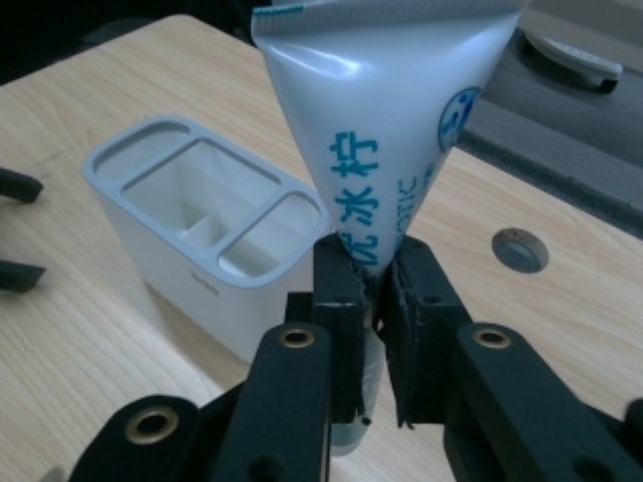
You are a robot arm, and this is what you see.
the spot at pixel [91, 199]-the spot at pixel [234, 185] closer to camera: The spot at pixel [234, 185].
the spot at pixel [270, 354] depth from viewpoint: 7cm.
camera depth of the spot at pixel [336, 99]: 7cm.
